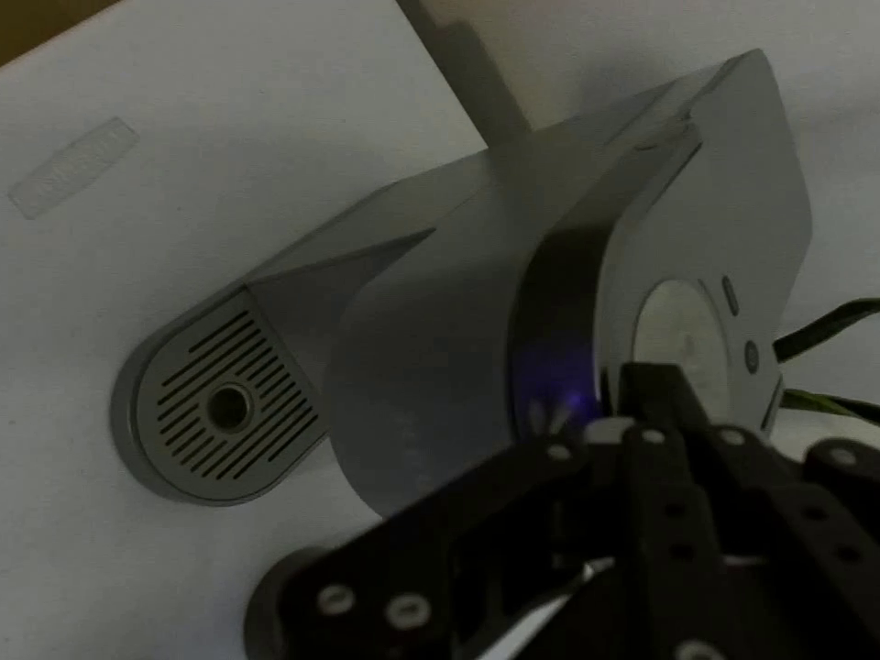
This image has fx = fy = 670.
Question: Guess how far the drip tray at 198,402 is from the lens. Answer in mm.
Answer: 373 mm

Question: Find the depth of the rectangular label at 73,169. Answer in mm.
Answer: 354 mm

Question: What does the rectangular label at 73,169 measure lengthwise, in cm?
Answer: 7.4 cm

